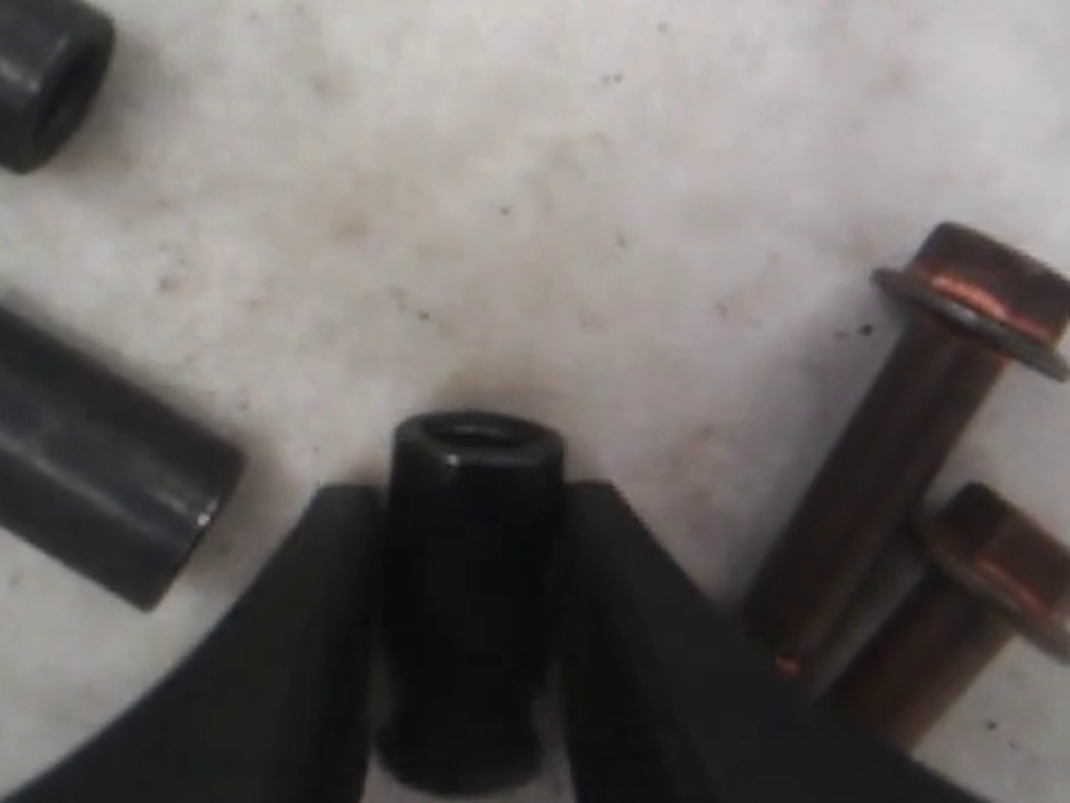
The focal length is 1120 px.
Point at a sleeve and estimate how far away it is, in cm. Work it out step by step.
Pixel: (466, 635)
Endpoints: (445, 795), (484, 414)
Size in the image = sqrt((484 - 445)^2 + (795 - 414)^2) = 383 px
Actual size: about 3.6 cm
Distance from the camera = focal length * actual size / size in the image = 1120 * 3.6 / 383 = 10.5 cm
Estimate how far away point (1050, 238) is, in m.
0.12
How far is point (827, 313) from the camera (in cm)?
12.2
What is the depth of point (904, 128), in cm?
12.0
